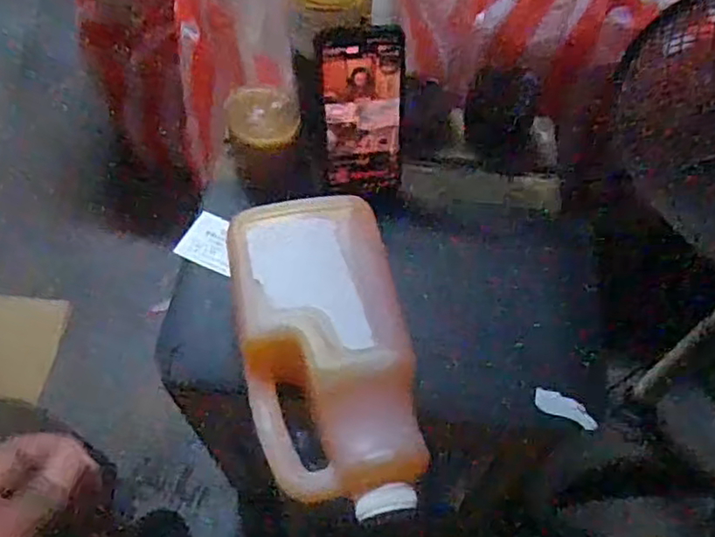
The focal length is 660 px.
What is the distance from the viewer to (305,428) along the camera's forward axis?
476mm

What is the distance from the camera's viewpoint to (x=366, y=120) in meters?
0.62

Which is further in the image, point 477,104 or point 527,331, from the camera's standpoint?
point 477,104

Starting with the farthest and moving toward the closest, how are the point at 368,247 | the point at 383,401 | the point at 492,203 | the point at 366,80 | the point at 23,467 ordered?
1. the point at 492,203
2. the point at 366,80
3. the point at 368,247
4. the point at 383,401
5. the point at 23,467

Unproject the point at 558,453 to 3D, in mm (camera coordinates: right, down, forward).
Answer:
(172, 159, 569)

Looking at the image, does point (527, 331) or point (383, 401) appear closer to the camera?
point (383, 401)

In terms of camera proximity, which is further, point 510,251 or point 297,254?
point 510,251

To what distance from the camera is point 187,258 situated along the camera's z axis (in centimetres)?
62.5

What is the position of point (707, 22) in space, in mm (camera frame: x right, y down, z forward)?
(341, -240, 646)

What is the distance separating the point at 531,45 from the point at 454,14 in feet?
0.33

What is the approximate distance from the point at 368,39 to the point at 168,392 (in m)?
0.36

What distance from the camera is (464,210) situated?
68.1cm

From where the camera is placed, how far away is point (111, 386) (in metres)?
0.58

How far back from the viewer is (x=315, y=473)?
1.531 ft

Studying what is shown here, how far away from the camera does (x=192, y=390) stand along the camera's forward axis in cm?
61.7

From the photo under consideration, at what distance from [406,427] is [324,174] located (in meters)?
0.27

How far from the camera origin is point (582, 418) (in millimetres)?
562

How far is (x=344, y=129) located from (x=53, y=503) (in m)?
0.40

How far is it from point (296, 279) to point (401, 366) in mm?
103

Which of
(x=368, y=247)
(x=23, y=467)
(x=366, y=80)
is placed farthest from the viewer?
(x=366, y=80)

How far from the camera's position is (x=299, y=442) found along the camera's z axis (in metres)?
0.47

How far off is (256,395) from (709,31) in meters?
0.55

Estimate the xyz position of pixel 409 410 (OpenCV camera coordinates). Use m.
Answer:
(0.038, 0.105, 0.488)
